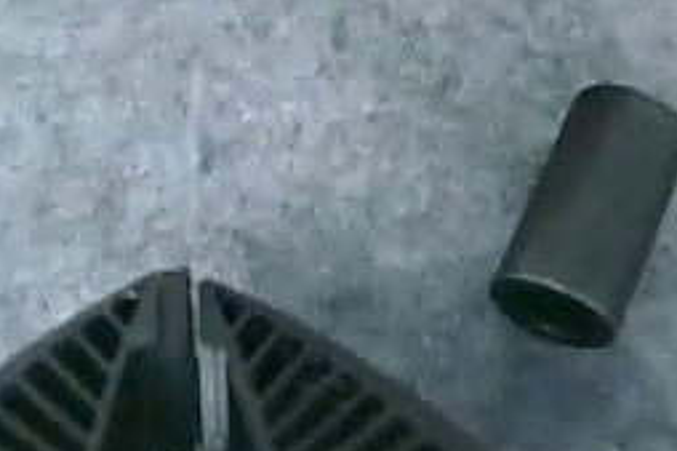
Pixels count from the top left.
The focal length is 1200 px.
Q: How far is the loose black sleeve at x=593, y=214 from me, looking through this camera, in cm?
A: 16.4 centimeters
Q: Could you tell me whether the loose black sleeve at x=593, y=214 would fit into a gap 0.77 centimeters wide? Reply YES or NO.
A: NO
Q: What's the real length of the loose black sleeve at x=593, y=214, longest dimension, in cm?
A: 3.8 centimeters
